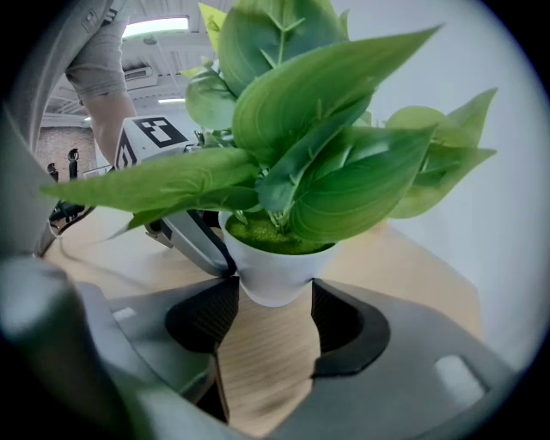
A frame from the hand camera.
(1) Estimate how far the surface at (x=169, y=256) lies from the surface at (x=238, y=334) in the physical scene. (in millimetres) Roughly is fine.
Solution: Somewhere around 143 mm.
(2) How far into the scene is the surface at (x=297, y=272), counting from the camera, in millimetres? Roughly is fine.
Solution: It's 75 mm away.
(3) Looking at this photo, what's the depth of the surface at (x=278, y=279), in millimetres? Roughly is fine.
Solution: It's roughly 77 mm from the lens.
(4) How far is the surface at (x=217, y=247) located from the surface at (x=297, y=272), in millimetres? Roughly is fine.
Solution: 55 mm or so.
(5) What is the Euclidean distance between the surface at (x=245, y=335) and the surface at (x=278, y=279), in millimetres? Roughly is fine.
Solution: I get 67 mm.
